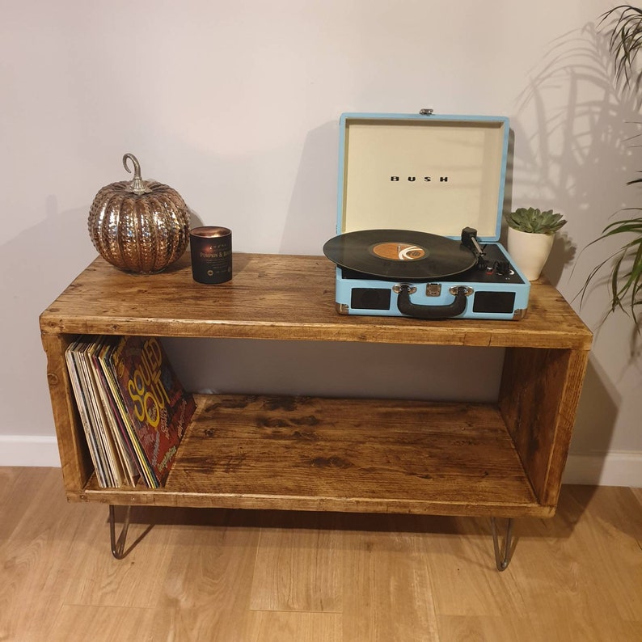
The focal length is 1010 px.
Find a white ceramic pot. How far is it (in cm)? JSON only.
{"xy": [530, 251], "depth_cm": 202.6}
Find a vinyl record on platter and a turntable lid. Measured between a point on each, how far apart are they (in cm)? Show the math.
Vinyl record on platter: at (399, 254), depth ≈ 195.2 cm
Turntable lid: at (423, 173), depth ≈ 208.9 cm
Gap across the image ≈ 18.5 cm
Depth gap = 208.9 - 195.2 = 13.7 cm
Straight-line distance = √(gap across the image² + depth gap²) = √(18.5² + 13.7²) = 23.0 cm
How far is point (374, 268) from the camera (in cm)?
187.6
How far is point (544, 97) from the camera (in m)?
2.07
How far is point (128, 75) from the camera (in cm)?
206.4
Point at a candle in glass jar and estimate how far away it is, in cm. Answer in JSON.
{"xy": [211, 254], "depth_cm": 198.8}
